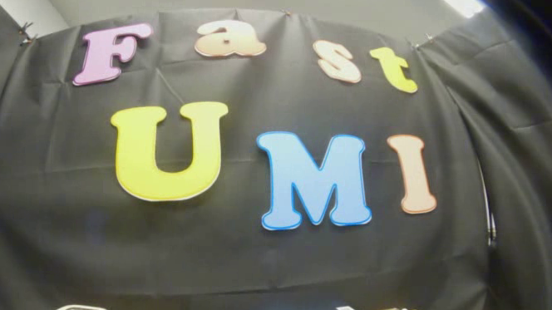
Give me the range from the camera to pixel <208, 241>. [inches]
Approximately 26 in
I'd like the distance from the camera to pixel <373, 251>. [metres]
Approximately 0.77 m
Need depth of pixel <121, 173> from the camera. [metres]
Approximately 0.66 m
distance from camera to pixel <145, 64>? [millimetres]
Approximately 854 mm
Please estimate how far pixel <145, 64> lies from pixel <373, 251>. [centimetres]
Approximately 106 cm
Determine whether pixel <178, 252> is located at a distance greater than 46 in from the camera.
No
